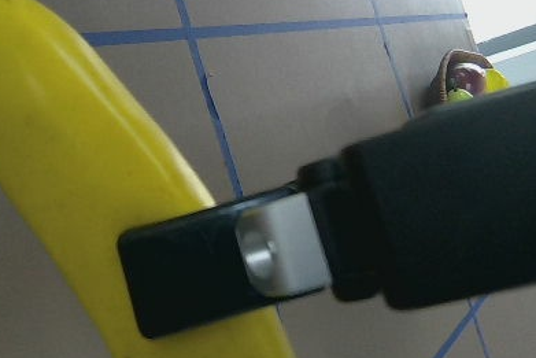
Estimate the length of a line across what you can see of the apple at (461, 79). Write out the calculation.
Actual span ≈ 5.5 cm
Opposite edges: (447, 79), (485, 79)
Span in the image = 485 - 447 = 38 px
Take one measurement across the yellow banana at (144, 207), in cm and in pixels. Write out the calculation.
Actual span ≈ 4.1 cm
Opposite edges: (55, 259), (197, 178)
Span in the image = sqrt((197 - 55)^2 + (259 - 178)^2) = 163 px
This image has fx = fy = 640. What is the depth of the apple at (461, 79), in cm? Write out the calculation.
Depth = focal length * actual span / span in the image = 640 * 5.5 / 38 = 92.6 cm
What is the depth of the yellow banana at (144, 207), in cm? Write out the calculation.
Depth = focal length * actual span / span in the image = 640 * 4.1 / 163 = 16.1 cm
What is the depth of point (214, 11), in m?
0.568
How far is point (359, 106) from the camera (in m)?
0.738
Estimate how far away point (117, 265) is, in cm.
15.3
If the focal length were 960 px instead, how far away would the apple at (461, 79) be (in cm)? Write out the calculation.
Depth = focal length * actual span / span in the image = 960 * 5.5 / 38 = 138.9 cm
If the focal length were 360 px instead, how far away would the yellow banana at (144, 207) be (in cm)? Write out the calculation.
Depth = focal length * actual span / span in the image = 360 * 4.1 / 163 = 9.1 cm
